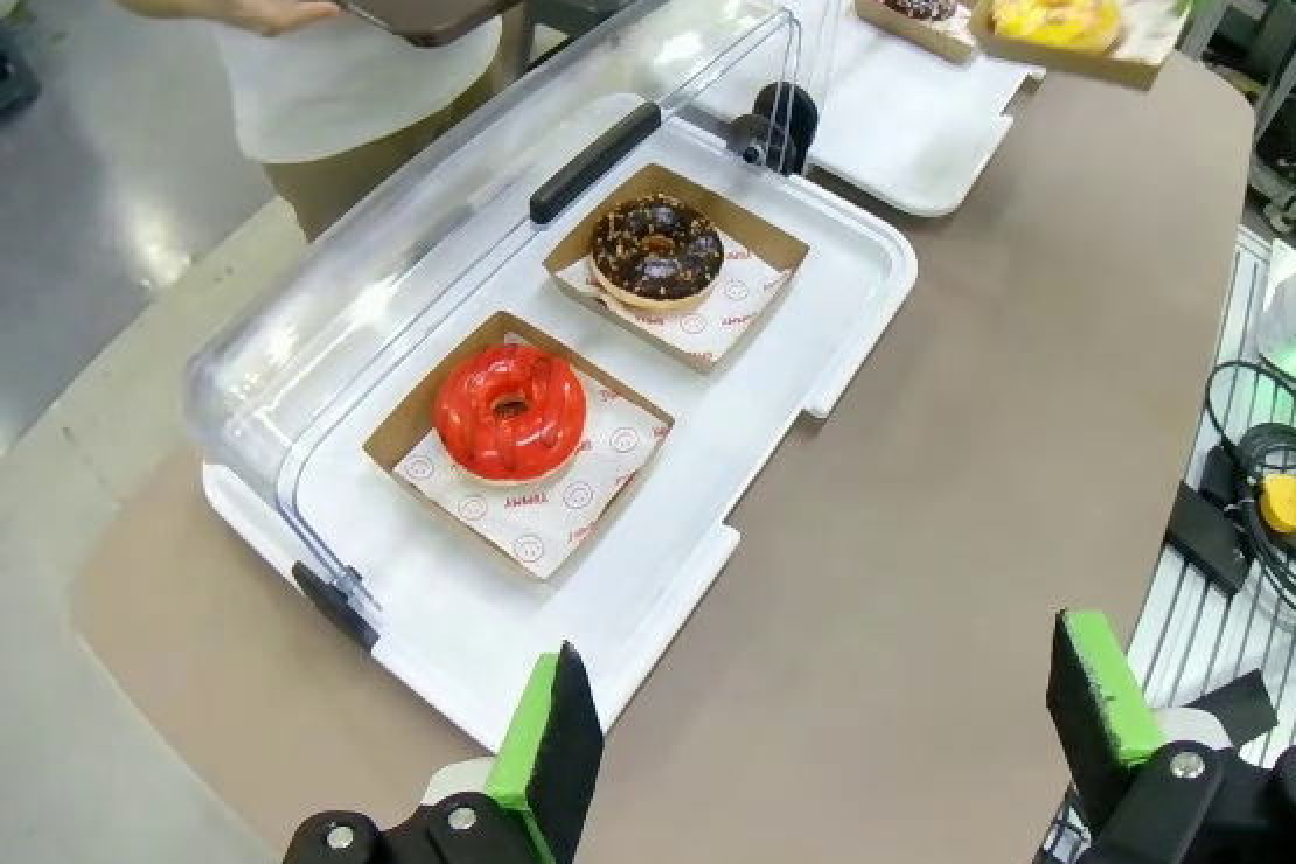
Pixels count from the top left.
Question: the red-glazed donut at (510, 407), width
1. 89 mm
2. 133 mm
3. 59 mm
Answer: 1.

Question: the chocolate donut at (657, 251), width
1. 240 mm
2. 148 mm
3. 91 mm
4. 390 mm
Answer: 3.

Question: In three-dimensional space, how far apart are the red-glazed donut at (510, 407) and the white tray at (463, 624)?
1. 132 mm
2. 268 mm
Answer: 1.

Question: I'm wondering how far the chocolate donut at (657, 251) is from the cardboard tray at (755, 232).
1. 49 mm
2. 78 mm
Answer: 2.

